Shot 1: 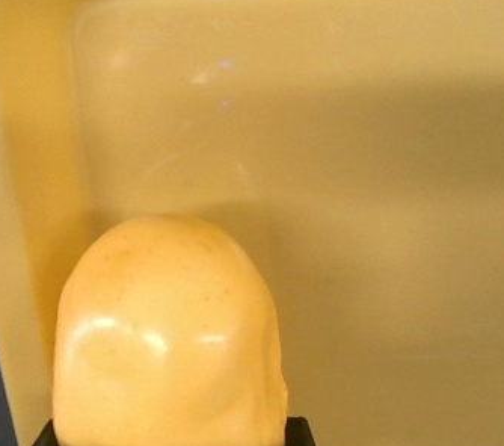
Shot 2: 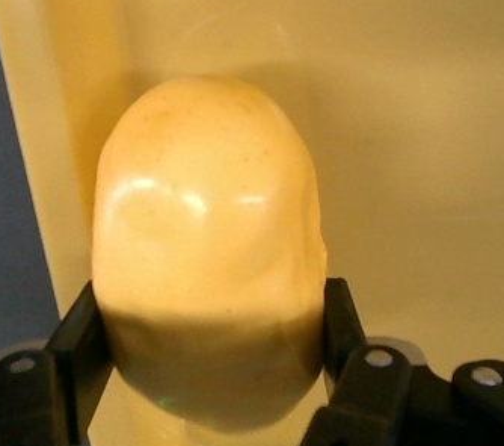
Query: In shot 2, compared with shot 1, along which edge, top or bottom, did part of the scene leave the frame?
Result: top
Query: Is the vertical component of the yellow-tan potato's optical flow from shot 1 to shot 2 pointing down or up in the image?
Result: up
